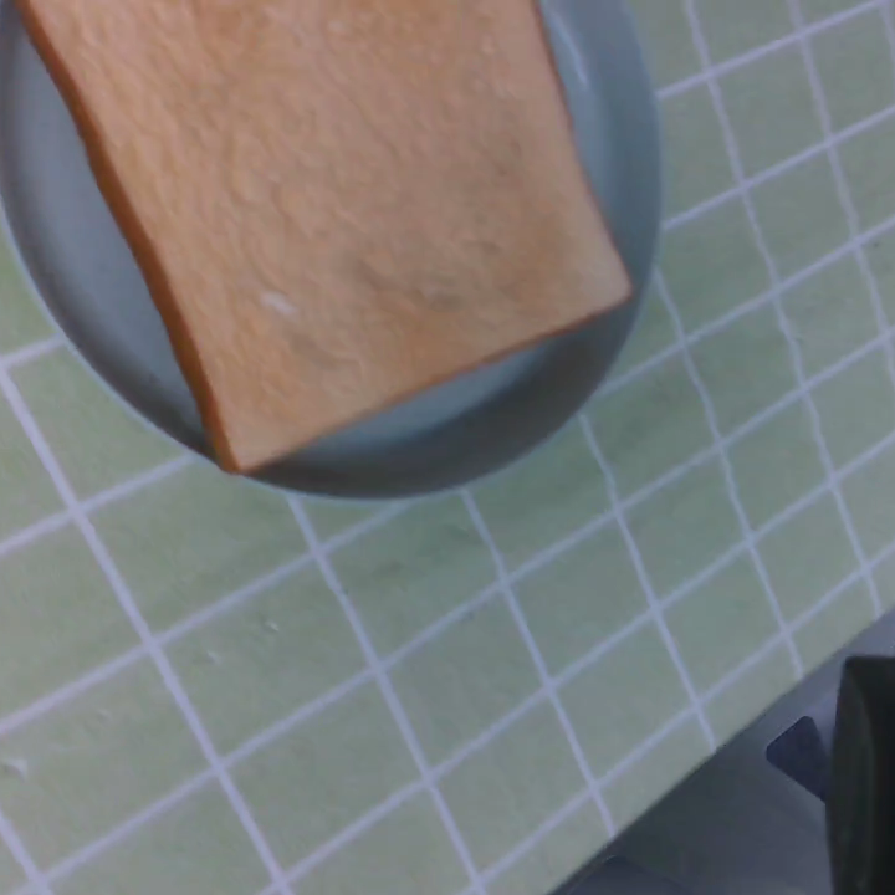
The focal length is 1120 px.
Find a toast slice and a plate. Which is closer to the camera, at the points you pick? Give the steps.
Toast slice: pixel (332, 153), depth ≈ 26.4 cm
Plate: pixel (464, 426), depth ≈ 33.2 cm
Comparison: 26.4 < 33.2
Answer: toast slice
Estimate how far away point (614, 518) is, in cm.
37.0
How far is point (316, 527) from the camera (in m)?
0.309
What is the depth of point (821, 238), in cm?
42.3
